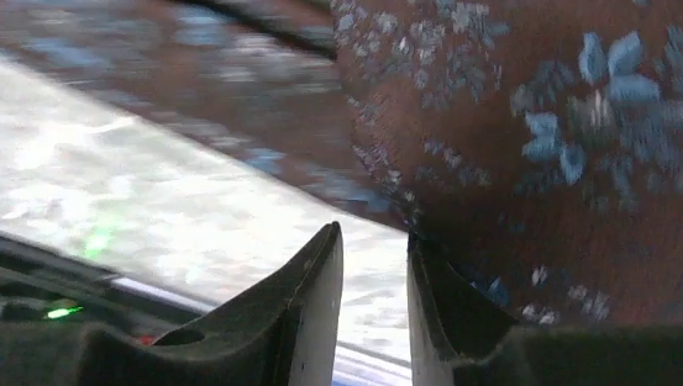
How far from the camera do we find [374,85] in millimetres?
109

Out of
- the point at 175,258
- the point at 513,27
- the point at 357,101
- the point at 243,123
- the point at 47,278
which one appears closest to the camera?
the point at 513,27

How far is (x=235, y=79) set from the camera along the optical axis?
0.423 ft

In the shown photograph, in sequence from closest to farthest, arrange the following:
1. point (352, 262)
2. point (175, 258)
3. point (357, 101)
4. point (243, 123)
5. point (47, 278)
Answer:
point (357, 101) → point (243, 123) → point (352, 262) → point (175, 258) → point (47, 278)

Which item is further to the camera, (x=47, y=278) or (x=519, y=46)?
(x=47, y=278)

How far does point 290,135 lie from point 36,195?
0.130 m

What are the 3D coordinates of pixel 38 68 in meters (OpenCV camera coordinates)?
(-0.075, -0.031, 0.140)

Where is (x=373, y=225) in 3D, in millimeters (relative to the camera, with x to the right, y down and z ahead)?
(11, 11, 179)

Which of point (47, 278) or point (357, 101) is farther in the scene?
point (47, 278)

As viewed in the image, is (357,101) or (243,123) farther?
(243,123)

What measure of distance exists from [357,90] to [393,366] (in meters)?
0.233

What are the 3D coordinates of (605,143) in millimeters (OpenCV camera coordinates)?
(52, -10, 101)

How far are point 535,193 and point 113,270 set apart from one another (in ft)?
0.740

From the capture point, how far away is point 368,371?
0.328m

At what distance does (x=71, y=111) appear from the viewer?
16.2 cm

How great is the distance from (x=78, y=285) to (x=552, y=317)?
0.243 m

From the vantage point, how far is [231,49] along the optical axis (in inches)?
4.79

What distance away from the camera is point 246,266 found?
233 millimetres

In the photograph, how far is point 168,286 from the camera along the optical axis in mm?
276

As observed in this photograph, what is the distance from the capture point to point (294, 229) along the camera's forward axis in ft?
0.639

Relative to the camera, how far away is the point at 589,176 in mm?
105

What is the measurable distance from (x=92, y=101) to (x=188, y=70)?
42 mm

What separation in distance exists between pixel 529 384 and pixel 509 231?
0.297ft
